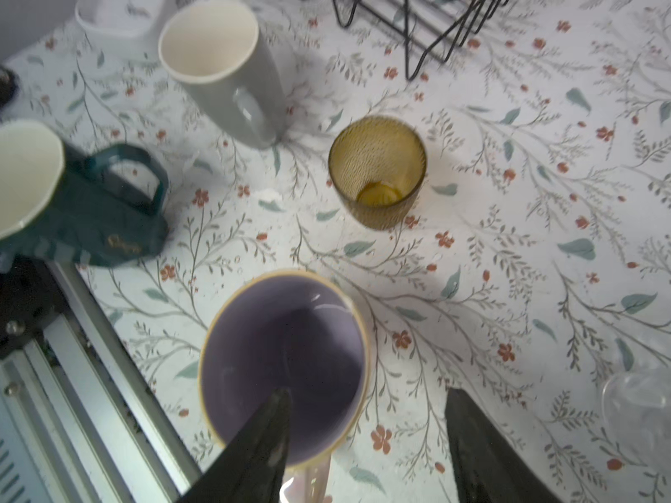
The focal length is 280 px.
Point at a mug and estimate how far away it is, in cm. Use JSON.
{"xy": [213, 49], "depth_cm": 25.1}
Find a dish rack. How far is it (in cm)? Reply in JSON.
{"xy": [434, 25], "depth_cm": 35.0}
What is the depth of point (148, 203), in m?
0.26
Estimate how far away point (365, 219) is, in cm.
24.0
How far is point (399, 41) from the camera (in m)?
0.35
